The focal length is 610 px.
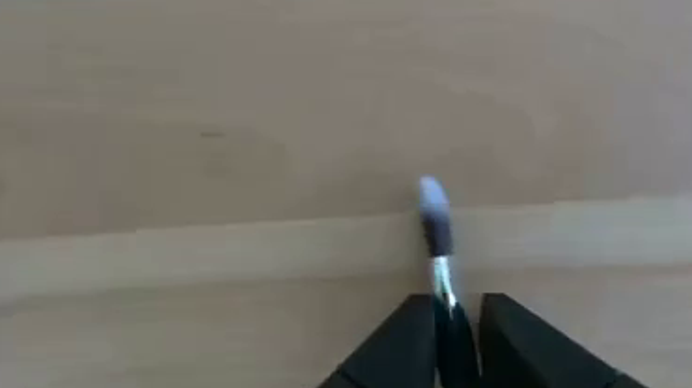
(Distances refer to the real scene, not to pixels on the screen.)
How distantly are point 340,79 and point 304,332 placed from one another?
0.041m

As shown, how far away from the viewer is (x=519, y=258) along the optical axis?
9.2cm

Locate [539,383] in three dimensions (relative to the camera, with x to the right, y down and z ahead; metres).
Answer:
(0.024, 0.023, 0.072)

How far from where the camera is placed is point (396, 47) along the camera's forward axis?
0.098 meters

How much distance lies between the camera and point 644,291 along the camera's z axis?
0.090 metres

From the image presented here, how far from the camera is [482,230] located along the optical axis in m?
0.094

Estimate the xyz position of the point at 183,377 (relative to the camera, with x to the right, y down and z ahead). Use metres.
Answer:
(-0.025, 0.029, 0.095)

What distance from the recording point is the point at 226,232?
0.098m

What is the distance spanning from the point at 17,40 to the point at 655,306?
11.2cm

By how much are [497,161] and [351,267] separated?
2.8cm

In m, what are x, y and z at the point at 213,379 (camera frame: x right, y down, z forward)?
(-0.021, 0.029, 0.095)

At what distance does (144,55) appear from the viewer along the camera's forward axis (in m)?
0.102

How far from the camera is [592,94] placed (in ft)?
0.309

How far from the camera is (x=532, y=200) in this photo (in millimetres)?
93

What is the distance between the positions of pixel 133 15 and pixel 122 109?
0.016 m

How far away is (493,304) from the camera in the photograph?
9.3 cm

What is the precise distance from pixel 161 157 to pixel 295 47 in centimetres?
2.8
